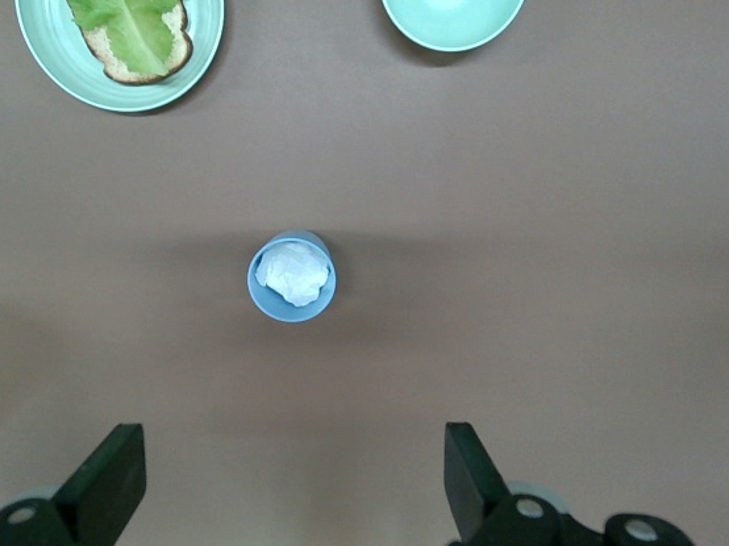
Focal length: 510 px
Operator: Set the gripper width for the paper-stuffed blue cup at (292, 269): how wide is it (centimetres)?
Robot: About 8.6 centimetres.
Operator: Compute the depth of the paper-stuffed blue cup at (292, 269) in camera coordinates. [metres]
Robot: About 0.493 metres.
